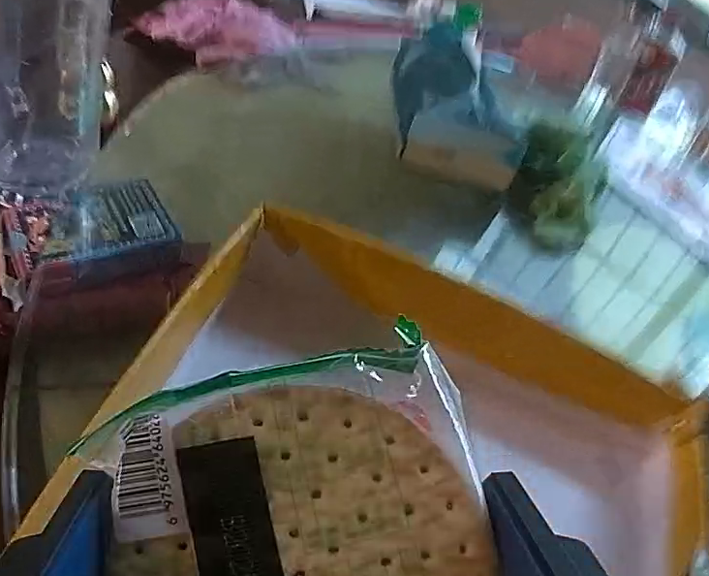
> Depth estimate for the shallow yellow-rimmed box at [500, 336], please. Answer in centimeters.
27 cm.
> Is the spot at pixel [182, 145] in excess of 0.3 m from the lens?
Yes.
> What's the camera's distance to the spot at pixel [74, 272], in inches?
10 in.
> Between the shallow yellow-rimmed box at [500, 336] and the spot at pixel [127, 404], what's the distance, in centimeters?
16 cm.
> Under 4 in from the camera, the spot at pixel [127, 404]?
No.
